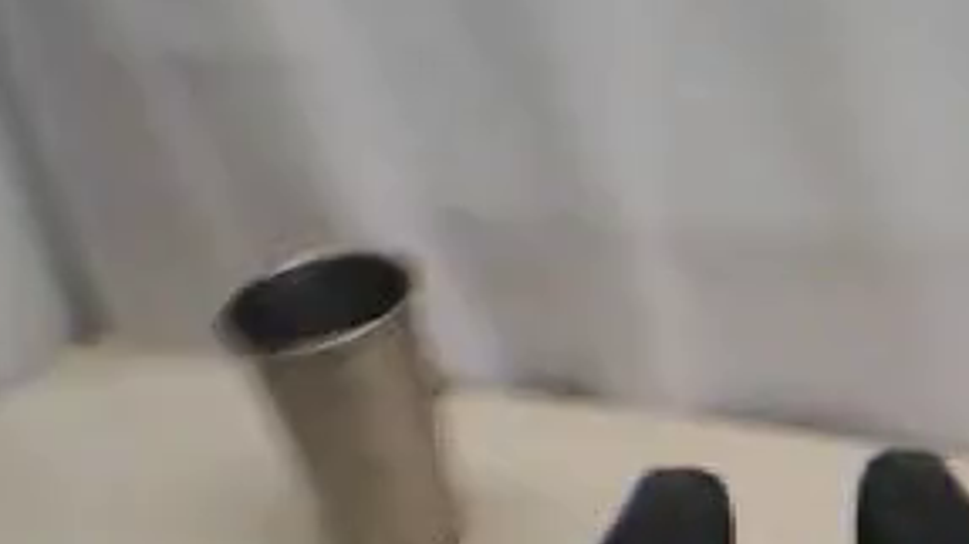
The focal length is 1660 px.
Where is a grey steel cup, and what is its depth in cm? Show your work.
Location: (329, 336)
Edge pixels: (294, 448), (432, 378)
Size in pixels = √((432 - 294)² + (448 - 378)²) = 155 px
Actual size ≈ 6.8 cm
Distance from the camera = focal length × actual size / size in pixels = 1660 × 6.8 / 155 = 72.8 cm
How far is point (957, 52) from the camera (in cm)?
70.8
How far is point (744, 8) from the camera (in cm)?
73.7
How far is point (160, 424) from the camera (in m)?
0.944
